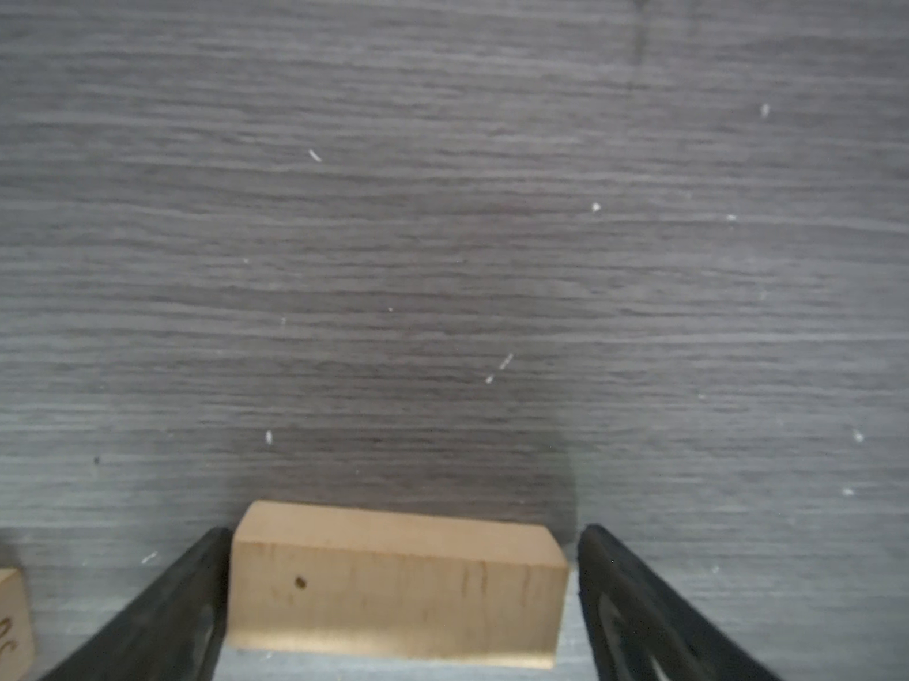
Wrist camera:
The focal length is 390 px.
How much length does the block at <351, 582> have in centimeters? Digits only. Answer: 7.4
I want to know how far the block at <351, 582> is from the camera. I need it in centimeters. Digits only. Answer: 8.5
